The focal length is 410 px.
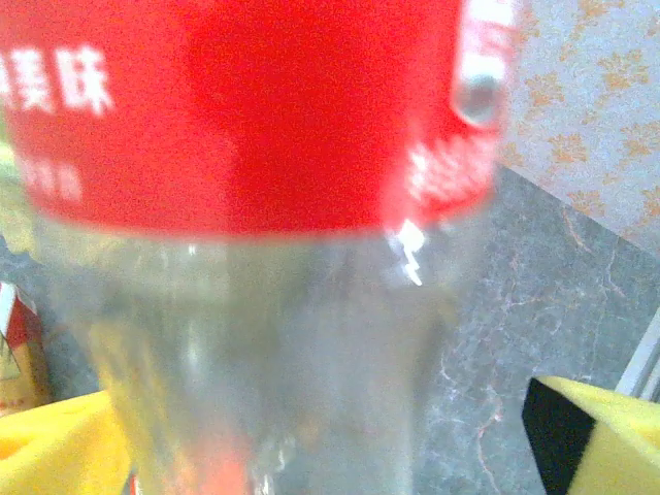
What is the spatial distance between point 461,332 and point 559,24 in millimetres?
417

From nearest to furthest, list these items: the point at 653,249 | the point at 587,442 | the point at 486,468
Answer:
the point at 587,442 → the point at 486,468 → the point at 653,249

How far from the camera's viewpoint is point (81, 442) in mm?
75

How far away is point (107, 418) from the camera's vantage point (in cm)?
8.4

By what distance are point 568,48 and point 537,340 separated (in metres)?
0.381

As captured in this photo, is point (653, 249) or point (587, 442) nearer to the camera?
point (587, 442)

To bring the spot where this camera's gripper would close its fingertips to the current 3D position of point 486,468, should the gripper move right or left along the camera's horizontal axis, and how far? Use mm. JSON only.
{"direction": "right", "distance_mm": 148}

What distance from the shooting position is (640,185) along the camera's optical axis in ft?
1.819

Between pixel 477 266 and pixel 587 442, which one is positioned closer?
pixel 587 442

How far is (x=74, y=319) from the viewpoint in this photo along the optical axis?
428mm

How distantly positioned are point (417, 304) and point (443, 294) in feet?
0.125

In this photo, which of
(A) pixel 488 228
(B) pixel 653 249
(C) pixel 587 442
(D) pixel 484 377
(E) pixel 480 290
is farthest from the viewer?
(B) pixel 653 249

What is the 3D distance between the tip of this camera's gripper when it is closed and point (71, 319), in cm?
43.1

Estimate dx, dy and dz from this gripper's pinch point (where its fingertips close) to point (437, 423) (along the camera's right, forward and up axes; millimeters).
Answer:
(109, 299, -136)

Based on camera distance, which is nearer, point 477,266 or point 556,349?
point 556,349

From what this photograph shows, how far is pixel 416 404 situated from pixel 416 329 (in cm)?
8.1

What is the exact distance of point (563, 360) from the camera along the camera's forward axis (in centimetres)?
44.1

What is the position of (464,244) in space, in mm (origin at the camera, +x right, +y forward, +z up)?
(180, 523, 5)

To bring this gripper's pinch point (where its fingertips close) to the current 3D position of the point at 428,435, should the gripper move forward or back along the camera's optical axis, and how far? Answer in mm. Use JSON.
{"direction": "forward", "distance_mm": 292}

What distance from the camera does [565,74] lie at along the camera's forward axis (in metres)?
0.545

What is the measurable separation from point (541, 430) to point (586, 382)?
426mm

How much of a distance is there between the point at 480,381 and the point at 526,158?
15.78 inches

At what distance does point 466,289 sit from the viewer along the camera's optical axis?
1.592 ft

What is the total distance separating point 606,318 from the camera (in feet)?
1.562

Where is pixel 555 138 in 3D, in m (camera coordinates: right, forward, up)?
(0.345, 0.602, 0.164)

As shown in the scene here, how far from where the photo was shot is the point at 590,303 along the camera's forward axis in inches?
19.13

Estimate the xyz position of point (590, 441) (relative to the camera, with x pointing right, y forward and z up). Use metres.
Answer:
(0.046, 0.070, -0.034)
